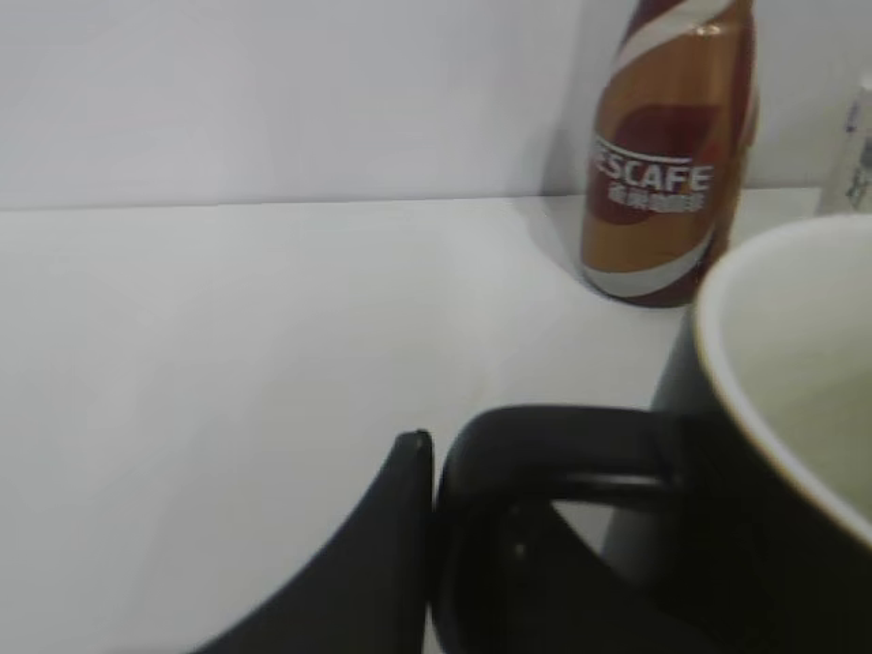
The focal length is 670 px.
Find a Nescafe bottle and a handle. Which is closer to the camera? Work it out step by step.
Nescafe bottle: at (669, 149), depth ~ 22.7 cm
Handle: at (560, 462), depth ~ 8.0 cm
Compare the depths: 8.0 < 22.7
Answer: handle
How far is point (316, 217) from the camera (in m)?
0.332
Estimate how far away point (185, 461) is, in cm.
20.6
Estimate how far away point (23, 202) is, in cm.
34.3
